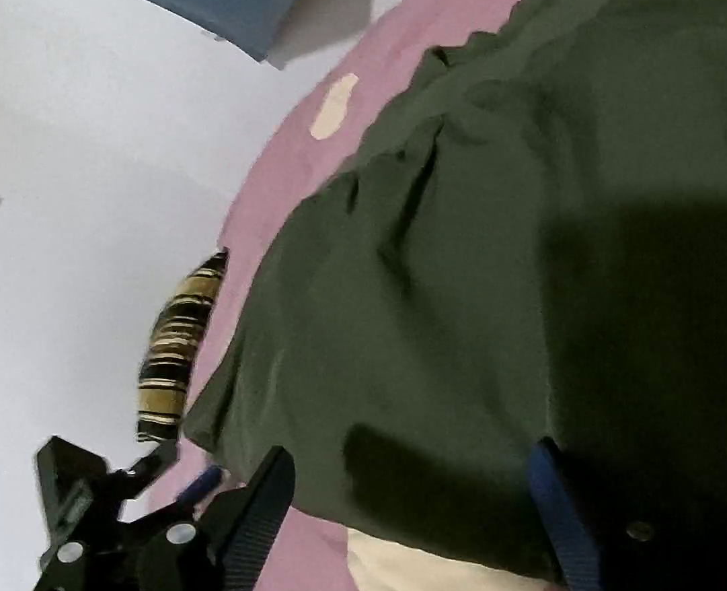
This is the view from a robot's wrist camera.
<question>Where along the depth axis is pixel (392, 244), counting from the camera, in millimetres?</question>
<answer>184</answer>
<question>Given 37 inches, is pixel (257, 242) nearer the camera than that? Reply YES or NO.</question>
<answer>YES.</answer>
